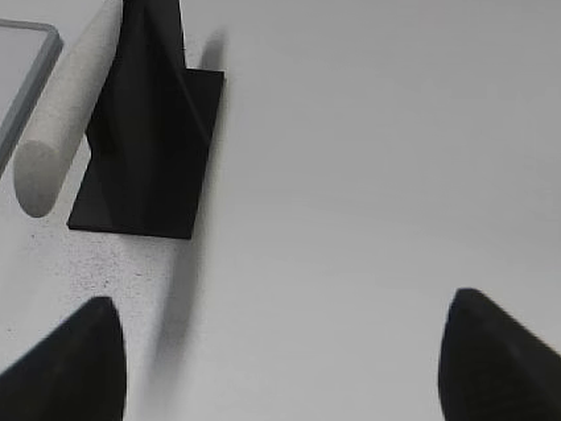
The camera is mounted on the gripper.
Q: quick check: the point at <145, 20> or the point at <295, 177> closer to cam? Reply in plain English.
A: The point at <145, 20> is the nearer one.
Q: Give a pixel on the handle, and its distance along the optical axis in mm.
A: <69, 103>, 275mm
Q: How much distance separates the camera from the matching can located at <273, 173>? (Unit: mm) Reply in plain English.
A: I can't see the matching can here.
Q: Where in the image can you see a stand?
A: <153, 103>
